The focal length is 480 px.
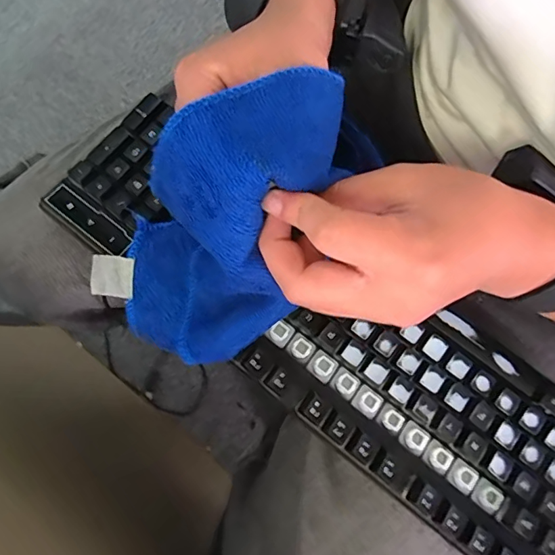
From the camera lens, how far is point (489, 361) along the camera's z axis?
0.350 m

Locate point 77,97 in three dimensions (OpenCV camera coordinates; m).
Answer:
(-0.430, -0.387, 0.973)

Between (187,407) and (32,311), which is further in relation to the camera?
(187,407)

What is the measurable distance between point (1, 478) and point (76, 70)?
31.03 inches

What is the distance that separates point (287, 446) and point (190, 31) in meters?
0.932

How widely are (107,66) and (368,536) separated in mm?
998

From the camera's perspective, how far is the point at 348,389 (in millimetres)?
347

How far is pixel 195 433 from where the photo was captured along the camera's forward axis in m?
0.892

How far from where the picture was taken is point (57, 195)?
0.341 m

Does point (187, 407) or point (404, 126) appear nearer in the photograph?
point (404, 126)

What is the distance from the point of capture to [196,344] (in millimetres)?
303

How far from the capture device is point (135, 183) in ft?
1.132

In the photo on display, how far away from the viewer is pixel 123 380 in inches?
35.46

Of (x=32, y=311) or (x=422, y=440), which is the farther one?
(x=32, y=311)

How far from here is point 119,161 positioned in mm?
352

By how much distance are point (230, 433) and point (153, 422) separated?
0.494ft

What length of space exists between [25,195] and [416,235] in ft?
1.016

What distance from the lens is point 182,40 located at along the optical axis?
1.011 meters

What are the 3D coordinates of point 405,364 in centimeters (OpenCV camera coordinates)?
(8.6, 5.8, 34.6)

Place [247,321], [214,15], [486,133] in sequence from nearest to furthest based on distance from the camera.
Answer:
[247,321]
[486,133]
[214,15]

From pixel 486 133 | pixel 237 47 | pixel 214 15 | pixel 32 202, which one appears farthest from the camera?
pixel 214 15

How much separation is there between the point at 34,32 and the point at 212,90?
3.281ft

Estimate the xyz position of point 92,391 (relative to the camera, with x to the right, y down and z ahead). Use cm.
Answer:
(-31.8, 19.2, 82.4)
